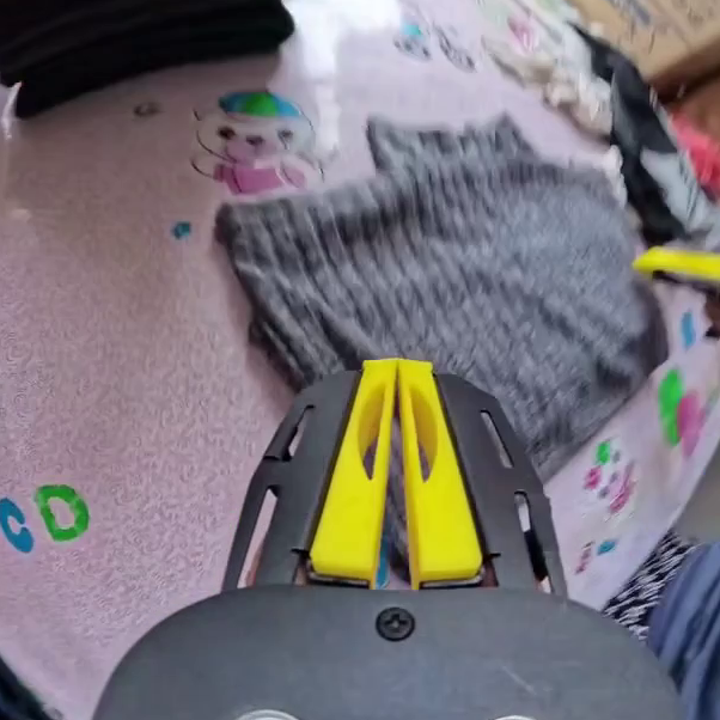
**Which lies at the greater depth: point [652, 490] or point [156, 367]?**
point [652, 490]

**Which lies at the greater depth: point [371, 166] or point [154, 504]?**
point [371, 166]

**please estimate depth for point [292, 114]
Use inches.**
11.1

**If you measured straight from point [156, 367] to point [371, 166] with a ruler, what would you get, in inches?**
10.3

